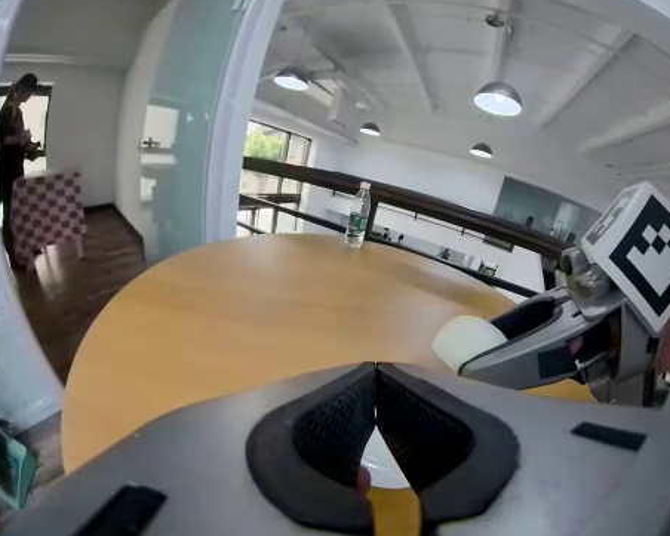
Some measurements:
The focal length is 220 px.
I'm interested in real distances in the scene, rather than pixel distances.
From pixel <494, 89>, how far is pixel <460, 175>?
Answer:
396.8 centimeters
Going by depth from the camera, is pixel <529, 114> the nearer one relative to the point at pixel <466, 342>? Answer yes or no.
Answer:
no
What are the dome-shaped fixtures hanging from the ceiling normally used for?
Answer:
Lighting the room
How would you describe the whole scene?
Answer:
A round wooden table stands beside a dark railing, with a clear bottle on it and two grippers in the foreground, one carrying a black-and-white marker. Dome-shaped lamps hang from a white ceiling with beams. On the left, past a glass panel, a person in dark clothes stands near a table with a checkered cloth.
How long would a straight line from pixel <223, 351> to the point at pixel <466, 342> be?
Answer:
29.7 centimeters
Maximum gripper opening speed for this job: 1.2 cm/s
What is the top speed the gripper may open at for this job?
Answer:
1.2 cm/s
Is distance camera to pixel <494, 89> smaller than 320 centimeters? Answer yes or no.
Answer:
yes
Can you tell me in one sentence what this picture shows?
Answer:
A gripper's-eye view shows a round wooden table with a plastic bottle near its far edge and a second gripper reaching in from the right, in a bright white room.
